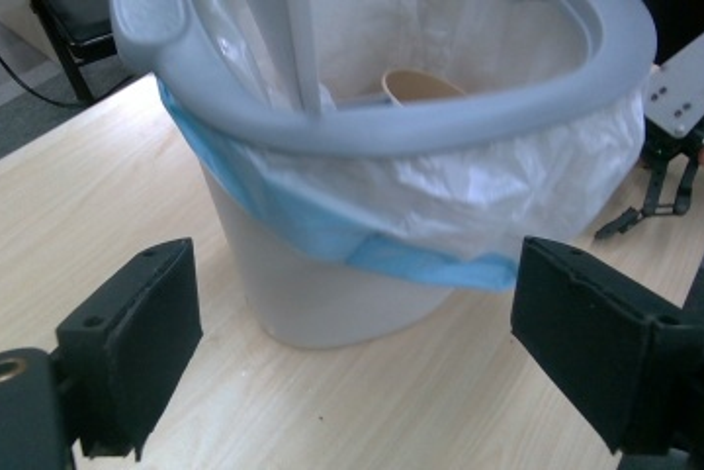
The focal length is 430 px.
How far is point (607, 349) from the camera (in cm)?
7.1
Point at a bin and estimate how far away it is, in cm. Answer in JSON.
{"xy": [382, 198], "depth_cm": 15.1}
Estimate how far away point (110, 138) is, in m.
0.463
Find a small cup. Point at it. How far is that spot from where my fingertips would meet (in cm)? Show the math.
Where the fingertips would meet: at (351, 263), depth ≈ 11.4 cm
Small cup: at (411, 85), depth ≈ 32.2 cm
Forward = object depth − fingertip depth = 32.2 − 11.4 = 20.8 cm
Right of the fingertips ≈ 6.4 cm
Down from the fingertips ≈ -12.1 cm
Distance = √(forward² + right² + down²) = √(20.8² + 6.4² + (-12.1)²) = 24.9 cm
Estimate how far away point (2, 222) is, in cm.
40.0
